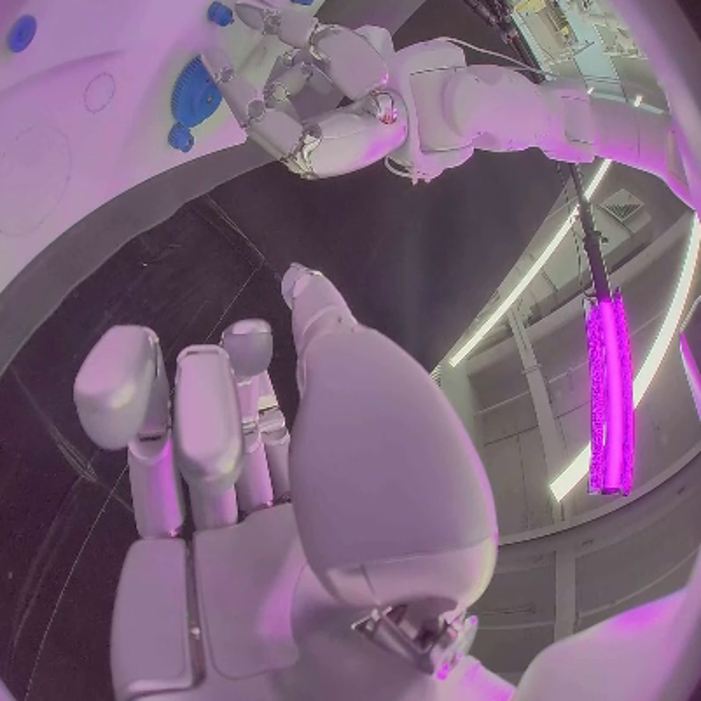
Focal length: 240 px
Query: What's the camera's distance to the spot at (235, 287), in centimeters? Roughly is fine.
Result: Approximately 79 cm.
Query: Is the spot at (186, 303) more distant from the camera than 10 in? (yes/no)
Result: Yes.
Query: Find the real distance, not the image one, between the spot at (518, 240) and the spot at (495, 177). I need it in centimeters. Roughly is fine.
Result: About 32 cm.
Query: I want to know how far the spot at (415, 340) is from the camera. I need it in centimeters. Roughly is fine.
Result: About 127 cm.
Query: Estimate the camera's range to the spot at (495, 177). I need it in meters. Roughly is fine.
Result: It's roughly 0.90 m from the lens.
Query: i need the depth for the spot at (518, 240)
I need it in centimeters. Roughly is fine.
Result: It's roughly 107 cm from the lens.
